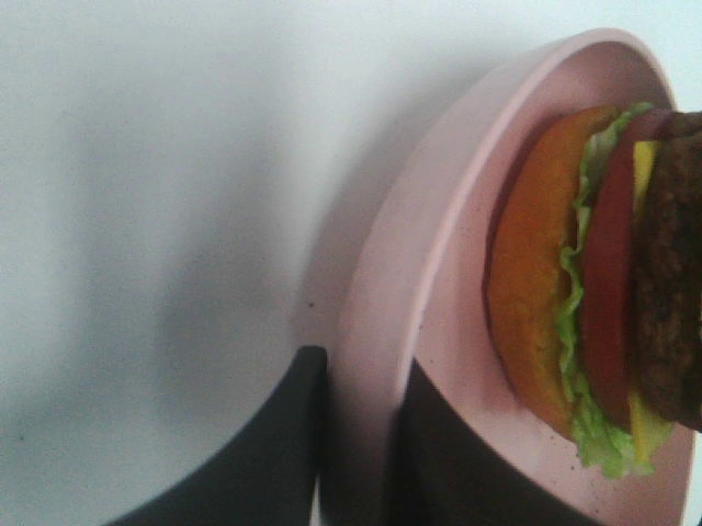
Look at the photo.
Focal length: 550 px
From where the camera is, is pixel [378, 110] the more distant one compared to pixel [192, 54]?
yes

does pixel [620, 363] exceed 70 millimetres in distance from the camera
yes

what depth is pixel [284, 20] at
127 millimetres

